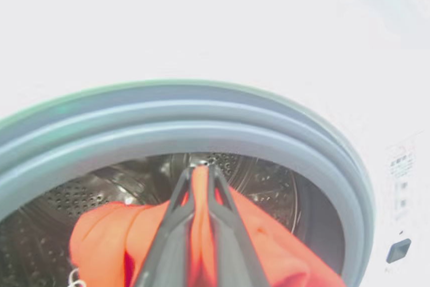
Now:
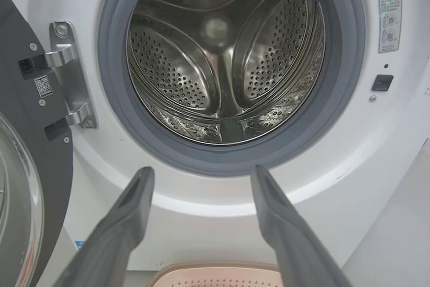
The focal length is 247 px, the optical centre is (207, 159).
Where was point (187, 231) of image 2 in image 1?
out of view
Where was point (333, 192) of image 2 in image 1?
out of view
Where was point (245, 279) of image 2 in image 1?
out of view
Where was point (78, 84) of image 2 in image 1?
out of view
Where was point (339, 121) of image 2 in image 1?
out of view
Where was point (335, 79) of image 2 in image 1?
[339, 265]
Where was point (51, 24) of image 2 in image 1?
out of view
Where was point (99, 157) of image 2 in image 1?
out of view
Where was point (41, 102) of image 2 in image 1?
out of view
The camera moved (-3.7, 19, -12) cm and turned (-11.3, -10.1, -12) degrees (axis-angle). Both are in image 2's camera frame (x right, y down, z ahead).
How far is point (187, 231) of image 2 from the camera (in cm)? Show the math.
In image 1: out of view, so can't triangulate
Estimated depth: about 49.3 cm
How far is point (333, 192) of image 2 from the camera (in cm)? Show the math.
In image 1: out of view, so can't triangulate
Estimated depth: about 43.0 cm
